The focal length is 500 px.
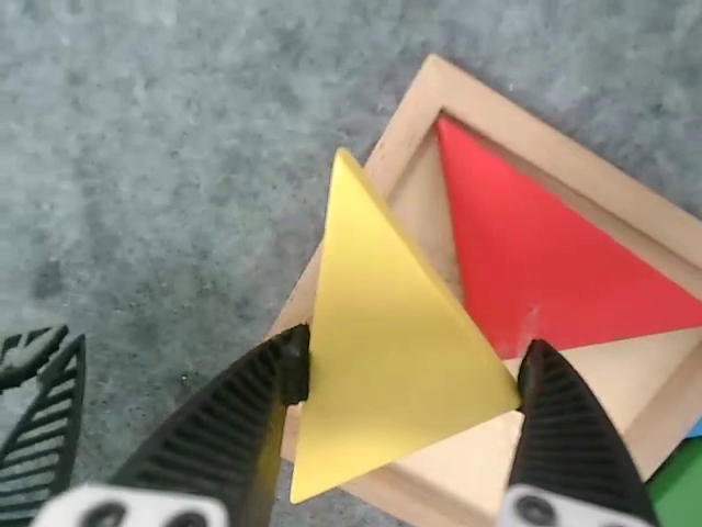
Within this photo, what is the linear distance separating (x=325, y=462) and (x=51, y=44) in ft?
0.471

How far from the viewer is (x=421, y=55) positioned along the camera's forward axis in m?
0.135

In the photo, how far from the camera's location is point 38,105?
0.498 feet

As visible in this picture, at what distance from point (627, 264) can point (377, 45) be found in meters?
0.089

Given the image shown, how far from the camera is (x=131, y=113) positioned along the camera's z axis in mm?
150

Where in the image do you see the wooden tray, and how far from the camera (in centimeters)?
(516, 110), 12.7 centimeters

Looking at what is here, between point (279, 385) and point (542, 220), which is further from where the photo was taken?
point (542, 220)

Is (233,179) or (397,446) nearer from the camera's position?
(397,446)

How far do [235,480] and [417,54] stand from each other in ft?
0.367

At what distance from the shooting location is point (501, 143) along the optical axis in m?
0.130

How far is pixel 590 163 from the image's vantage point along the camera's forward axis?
0.424 feet

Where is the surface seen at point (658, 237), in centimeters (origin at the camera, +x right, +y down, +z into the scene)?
(8.3, -0.5, 13.3)

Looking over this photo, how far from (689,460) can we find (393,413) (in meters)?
0.104

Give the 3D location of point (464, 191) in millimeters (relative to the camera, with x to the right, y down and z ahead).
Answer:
(32, -18, 133)

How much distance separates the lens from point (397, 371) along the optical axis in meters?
0.113

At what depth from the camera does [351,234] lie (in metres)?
0.103

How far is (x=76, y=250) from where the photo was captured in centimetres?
15.8

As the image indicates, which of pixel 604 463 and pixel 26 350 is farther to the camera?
pixel 26 350

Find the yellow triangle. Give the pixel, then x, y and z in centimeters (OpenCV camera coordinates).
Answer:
[378, 331], at (0.7, 1.6, 11.0)
